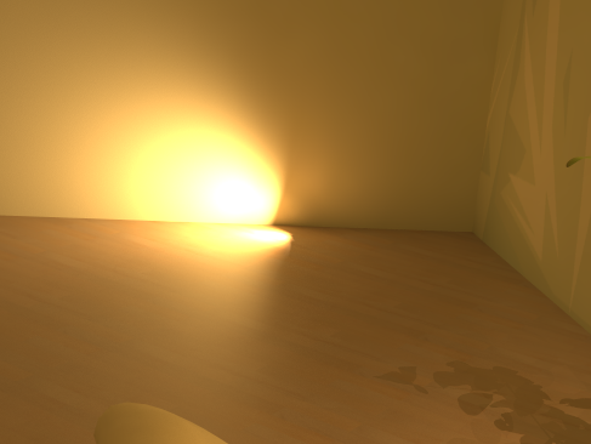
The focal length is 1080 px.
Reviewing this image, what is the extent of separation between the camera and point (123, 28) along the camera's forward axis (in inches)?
166

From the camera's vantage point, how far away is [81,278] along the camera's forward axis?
367 cm

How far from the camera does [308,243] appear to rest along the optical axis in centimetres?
432

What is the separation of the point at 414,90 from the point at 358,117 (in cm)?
26

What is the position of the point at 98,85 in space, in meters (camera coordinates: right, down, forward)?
(-0.78, -0.54, 4.25)

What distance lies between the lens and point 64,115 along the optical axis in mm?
4262

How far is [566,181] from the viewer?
380 cm

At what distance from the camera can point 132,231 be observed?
4271mm

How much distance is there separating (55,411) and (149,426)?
3.83ft

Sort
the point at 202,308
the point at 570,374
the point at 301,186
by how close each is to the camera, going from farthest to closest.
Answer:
the point at 301,186, the point at 202,308, the point at 570,374

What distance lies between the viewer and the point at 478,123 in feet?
15.0

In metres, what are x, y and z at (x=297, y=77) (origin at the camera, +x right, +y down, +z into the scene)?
(0.01, -0.59, 4.38)

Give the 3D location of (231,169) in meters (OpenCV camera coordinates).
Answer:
(-0.27, -0.22, 4.44)

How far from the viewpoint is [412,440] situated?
8.84 ft

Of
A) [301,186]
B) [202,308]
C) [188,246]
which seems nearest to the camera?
[202,308]

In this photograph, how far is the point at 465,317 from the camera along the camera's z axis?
3623mm

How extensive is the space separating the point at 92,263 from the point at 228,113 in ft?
3.02

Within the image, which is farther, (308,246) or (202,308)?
(308,246)

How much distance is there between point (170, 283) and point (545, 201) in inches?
55.2

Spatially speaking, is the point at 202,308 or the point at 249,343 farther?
the point at 202,308

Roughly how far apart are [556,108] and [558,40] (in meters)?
0.25

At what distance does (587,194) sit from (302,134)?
1.29 metres

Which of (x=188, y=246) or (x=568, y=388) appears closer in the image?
(x=568, y=388)
